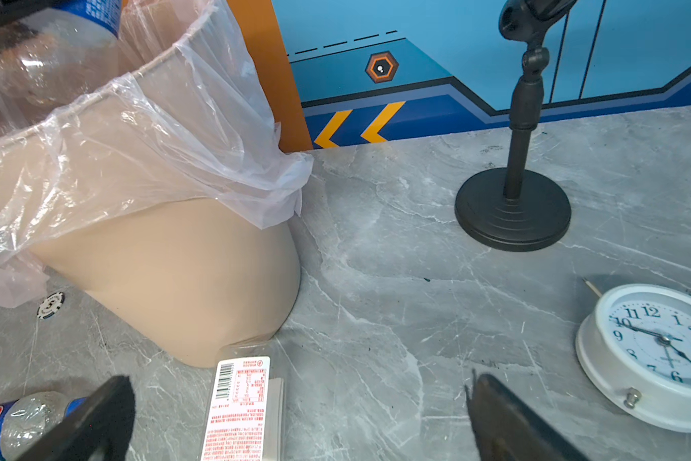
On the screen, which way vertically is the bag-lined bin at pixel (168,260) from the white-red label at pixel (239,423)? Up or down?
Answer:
Up
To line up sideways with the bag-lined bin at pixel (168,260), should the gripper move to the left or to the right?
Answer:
Left
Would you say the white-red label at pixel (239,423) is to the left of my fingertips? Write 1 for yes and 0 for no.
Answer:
1
